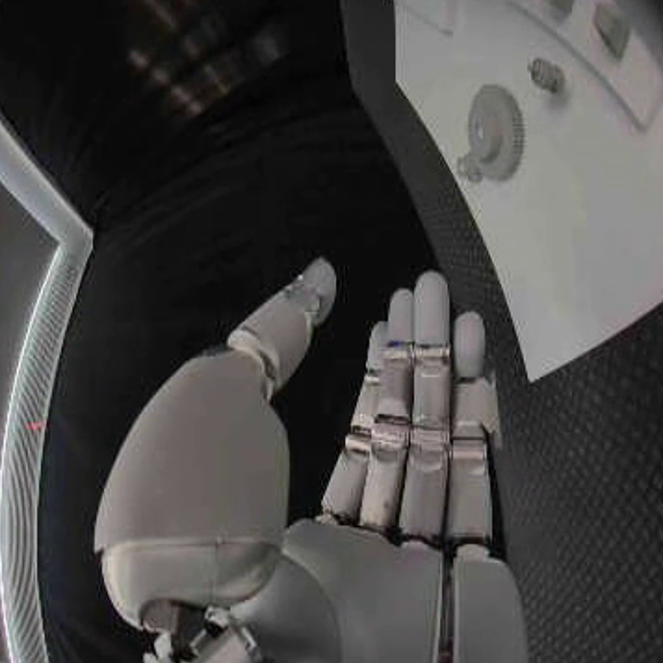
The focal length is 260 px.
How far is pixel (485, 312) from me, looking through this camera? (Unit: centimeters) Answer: around 25.6cm
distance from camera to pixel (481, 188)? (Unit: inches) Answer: around 8.2in
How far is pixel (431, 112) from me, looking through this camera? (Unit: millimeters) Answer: around 257mm
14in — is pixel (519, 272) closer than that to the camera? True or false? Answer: true
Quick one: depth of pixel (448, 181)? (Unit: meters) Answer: around 0.281m
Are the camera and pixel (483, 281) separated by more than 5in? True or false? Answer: true
